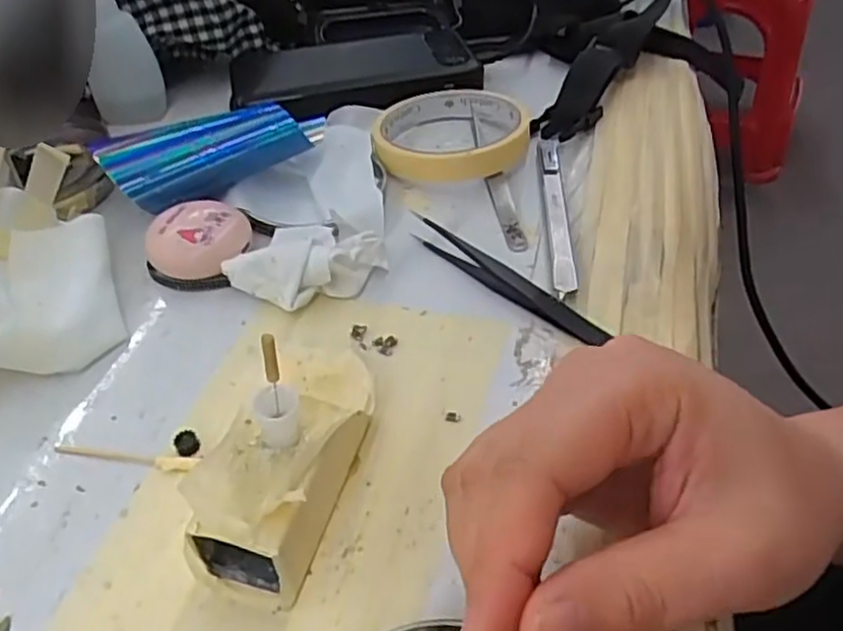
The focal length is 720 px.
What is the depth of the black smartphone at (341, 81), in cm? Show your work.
Opposite edges: (230, 96), (482, 65)
Real size across the view ≈ 16.4 cm
Size in the image = √((482 - 230)² + (96 - 65)²) = 254 px
Distance from the camera = focal length · real size / size in the image = 720 · 16.4 / 254 = 46.5 cm
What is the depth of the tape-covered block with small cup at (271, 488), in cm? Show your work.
Opposite edges: (348, 348), (243, 600)
Real size across the view ≈ 8.9 cm
Size in the image = √((348 - 243)² + (600 - 348)²) = 273 px
Distance from the camera = focal length · real size / size in the image = 720 · 8.9 / 273 = 23.5 cm
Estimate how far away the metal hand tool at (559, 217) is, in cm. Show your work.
Opposite edges: (547, 139), (567, 294)
Real size across the view ≈ 7.9 cm
Size in the image = √((567 - 547)² + (294 - 139)²) = 156 px
Distance from the camera = focal length · real size / size in the image = 720 · 7.9 / 156 = 36.5 cm
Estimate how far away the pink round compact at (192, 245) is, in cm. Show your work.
Opposite edges: (145, 239), (252, 239)
Real size across the view ≈ 5.2 cm
Size in the image = 252 - 145 = 107 px
Distance from the camera = focal length · real size / size in the image = 720 · 5.2 / 107 = 35.0 cm
